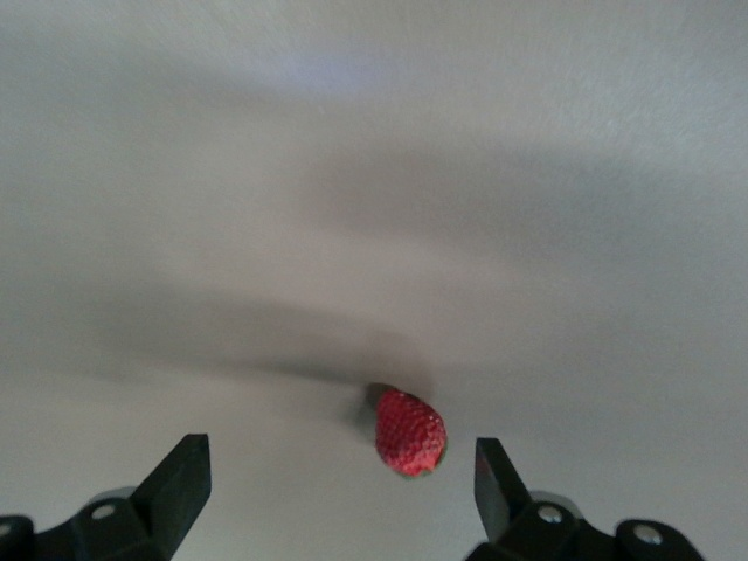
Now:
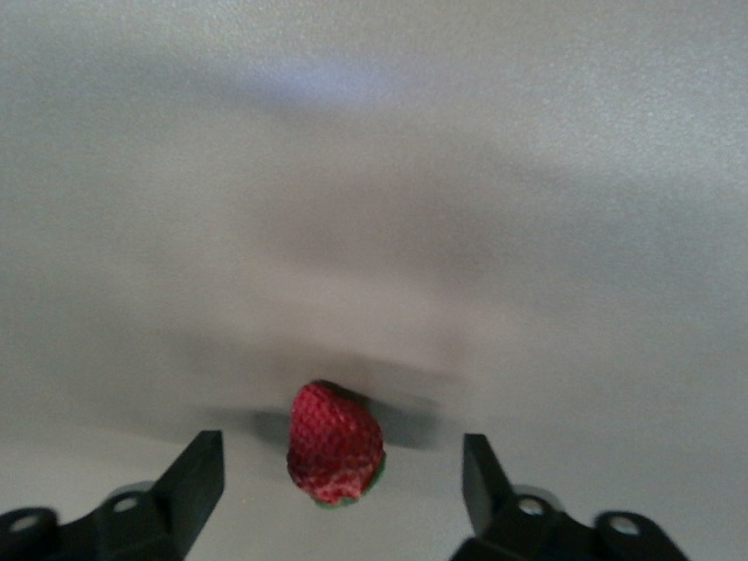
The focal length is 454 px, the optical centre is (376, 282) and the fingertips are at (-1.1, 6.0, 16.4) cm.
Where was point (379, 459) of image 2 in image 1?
[444, 442]
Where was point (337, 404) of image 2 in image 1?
[413, 404]
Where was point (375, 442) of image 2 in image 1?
[442, 430]
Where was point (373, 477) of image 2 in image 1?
[441, 454]
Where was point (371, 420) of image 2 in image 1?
[436, 413]
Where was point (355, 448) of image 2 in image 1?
[429, 435]
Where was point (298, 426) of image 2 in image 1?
[386, 422]
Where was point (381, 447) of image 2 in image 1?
[445, 432]
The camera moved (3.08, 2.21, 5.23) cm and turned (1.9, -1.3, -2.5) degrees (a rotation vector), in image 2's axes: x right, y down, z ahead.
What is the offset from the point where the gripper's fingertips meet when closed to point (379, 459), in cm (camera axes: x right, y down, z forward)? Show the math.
In image 1: (444, 442)
Lens distortion: small
Corrected for the turn = (444, 442) rotated by (-1.9, 1.3, 2.5) degrees = (448, 463)
Disparity in x = 448 - 379 = 69 px
Pixels from centre = 448 - 376 = 72 px
Depth = (focal length * move right - pixels from centre * move ahead) / disparity = (454 * 3.08 - 72 * 5.23) / 69 = (1398.32 - 376.56) / 69 = 1021.76 / 69 = 14.8 cm
Right of the camera = (x - centre x) * depth / focal length = (379 - 376) * 14.8 / 454 = 0.1 cm
Down from the camera = (y - centre y) * depth / focal length = (459 - 282) * 14.8 / 454 = 5.8 cm
From the fingertips = (right, down, depth) - fingertips = (0.1, 5.8, 14.8) - (-1.1, 6.0, 16.4) = (1.2, -0.2, -1.6) cm
Between the fingers? yes
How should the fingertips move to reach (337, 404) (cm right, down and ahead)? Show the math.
In image 1: (413, 404)
Lens distortion: small
Corrected for the turn = (413, 404) rotated by (-1.9, 1.3, 2.5) degrees = (418, 422)
Disparity in x = 418 - 337 = 81 px
Pixels from centre = 418 - 376 = 42 px
Depth = (focal length * move right - pixels from centre * move ahead) / disparity = (454 * 3.08 - 42 * 5.23) / 81 = (1398.32 - 219.66) / 81 = 1178.66 / 81 = 14.6 cm
Right of the camera = (x - centre x) * depth / focal length = (337 - 376) * 14.6 / 454 = -1.3 cm
Down from the camera = (y - centre y) * depth / focal length = (404 - 282) * 14.6 / 454 = 3.9 cm
From the fingertips = (right, down, depth) - fingertips = (-1.3, 3.9, 14.6) - (-1.1, 6.0, 16.4) = (-0.2, -2.1, -1.8) cm
Between the fingers? no
